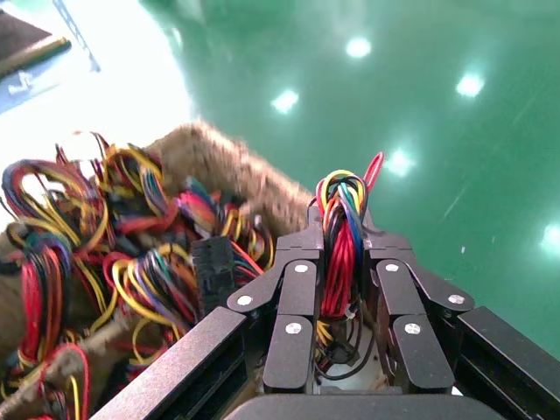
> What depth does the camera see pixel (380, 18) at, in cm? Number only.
215
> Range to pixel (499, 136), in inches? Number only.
58
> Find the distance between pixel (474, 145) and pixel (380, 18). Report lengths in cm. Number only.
111
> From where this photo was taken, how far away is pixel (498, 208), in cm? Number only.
128
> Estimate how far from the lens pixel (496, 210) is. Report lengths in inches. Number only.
50
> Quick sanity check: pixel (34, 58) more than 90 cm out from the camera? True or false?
true
